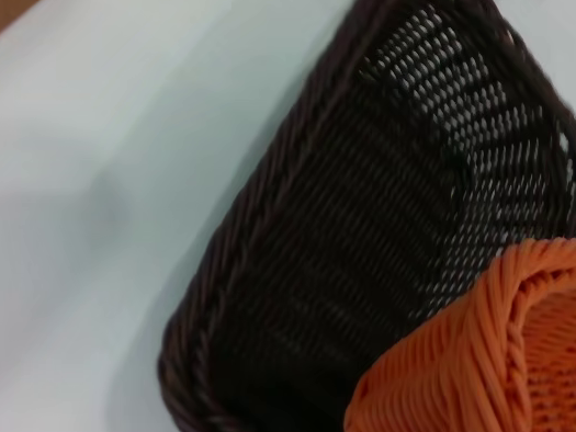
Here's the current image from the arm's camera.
[request] What is the depth value of the spot at pixel x=138, y=11 in centimeters?
[reply] 35.9 centimeters
[request] Give me the range from the camera to the spot at pixel x=194, y=50. Answer in centimeters.
[reply] 37.6 centimeters
[request] How far do you reckon the spot at pixel x=138, y=11 is from the spot at pixel x=492, y=175 in centimeters?
[reply] 24.7 centimeters
[request] What's the distance from my viewpoint to the spot at pixel x=418, y=88 in centimeters?
[reply] 43.3 centimeters
[request] How far back from the lens is the spot at pixel x=337, y=113 in centimeters?
[reply] 41.6 centimeters
[request] If I drew a straight line from the spot at pixel x=418, y=88 to the spot at pixel x=520, y=234, how long would it be in centimeters?
[reply] 11.5 centimeters
